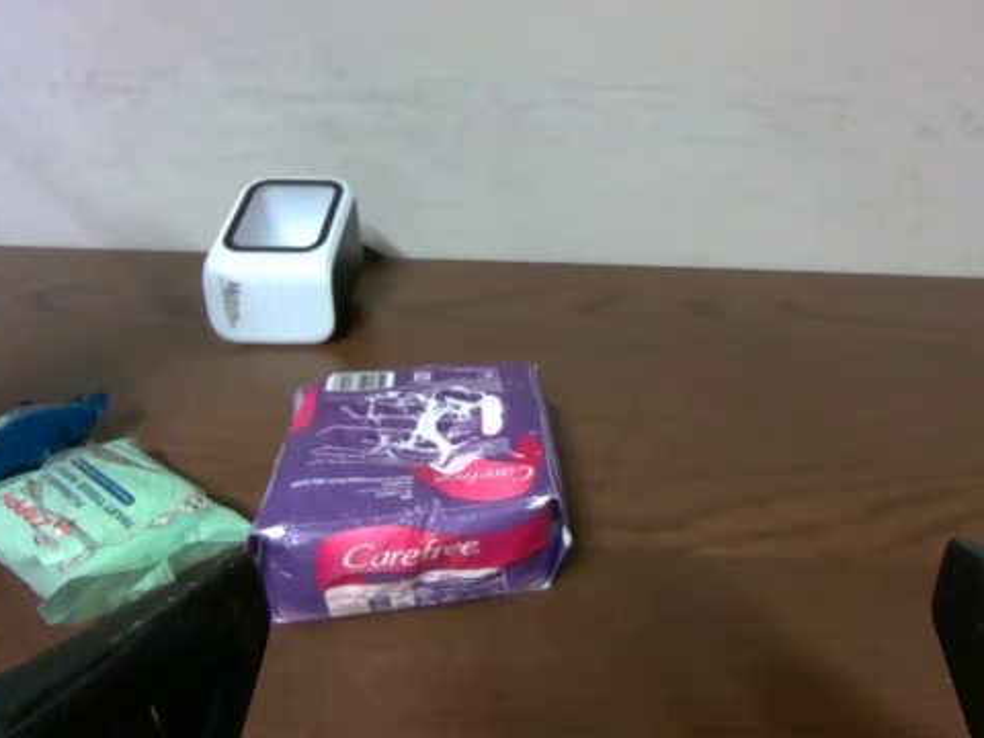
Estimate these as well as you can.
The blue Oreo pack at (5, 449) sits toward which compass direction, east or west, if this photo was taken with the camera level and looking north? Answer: west
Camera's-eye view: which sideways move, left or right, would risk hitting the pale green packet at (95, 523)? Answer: left
